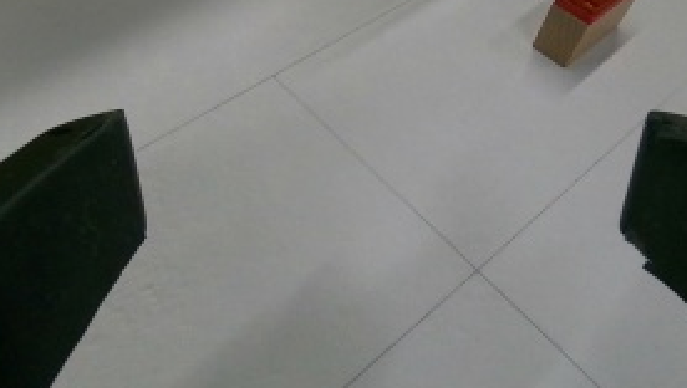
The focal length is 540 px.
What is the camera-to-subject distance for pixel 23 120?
6.42 inches

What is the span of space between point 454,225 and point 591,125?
0.062 meters

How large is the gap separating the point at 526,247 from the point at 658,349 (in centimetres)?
4.0

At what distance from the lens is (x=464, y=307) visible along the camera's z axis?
139mm

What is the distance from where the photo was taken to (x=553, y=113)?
0.577ft

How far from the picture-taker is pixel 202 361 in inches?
5.01

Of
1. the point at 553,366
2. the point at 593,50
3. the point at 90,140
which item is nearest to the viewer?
the point at 90,140

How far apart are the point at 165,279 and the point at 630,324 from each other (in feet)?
0.394

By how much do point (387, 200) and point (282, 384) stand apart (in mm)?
58

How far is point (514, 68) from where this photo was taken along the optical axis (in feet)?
0.610

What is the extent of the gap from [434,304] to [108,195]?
86 millimetres

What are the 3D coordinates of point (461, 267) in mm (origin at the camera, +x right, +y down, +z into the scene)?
(32, 20, 144)

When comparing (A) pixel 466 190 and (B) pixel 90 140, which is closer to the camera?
(B) pixel 90 140

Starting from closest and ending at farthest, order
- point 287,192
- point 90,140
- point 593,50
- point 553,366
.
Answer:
point 90,140 → point 553,366 → point 287,192 → point 593,50

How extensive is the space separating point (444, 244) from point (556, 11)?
9.1 cm

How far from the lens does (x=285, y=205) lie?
0.498ft

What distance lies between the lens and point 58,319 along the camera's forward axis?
7.1cm

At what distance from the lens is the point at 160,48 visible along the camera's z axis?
0.601 feet

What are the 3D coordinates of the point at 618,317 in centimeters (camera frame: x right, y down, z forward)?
(7.1, 3.2, 14.0)

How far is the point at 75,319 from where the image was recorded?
7.5 cm

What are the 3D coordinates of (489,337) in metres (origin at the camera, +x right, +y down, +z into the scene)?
(0.036, 0.036, 0.135)

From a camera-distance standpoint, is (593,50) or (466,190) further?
(593,50)
